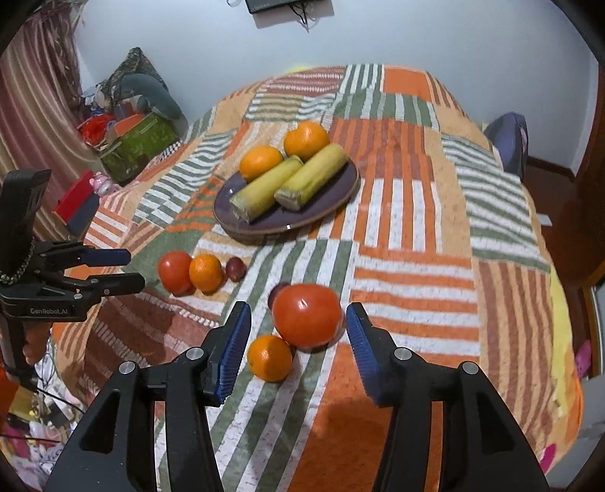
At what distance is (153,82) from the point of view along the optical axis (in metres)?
1.043

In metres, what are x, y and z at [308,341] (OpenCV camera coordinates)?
(0.004, 0.064, 0.152)

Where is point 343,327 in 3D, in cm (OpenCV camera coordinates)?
(3.2, 6.2, 17.3)

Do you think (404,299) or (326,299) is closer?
(326,299)

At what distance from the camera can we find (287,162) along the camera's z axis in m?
0.294

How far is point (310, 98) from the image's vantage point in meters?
0.470

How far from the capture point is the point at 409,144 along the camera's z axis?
13.29 inches

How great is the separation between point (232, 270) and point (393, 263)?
0.153 metres

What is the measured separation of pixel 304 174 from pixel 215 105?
18.46 inches

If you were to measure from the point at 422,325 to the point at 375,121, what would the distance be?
0.354 meters

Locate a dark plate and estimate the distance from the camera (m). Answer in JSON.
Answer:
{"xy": [326, 204], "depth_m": 0.255}

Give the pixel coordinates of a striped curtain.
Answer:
(31, 123)

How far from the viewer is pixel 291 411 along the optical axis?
0.134 meters

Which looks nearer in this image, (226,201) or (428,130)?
(226,201)

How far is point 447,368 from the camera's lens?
0.067 metres

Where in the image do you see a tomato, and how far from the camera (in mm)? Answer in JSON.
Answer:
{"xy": [174, 271], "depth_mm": 217}

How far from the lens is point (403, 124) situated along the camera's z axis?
0.353 m

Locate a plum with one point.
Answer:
(275, 293)

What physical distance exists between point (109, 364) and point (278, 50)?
1.432 m

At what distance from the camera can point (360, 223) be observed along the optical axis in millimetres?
234

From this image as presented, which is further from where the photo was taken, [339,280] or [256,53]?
[256,53]
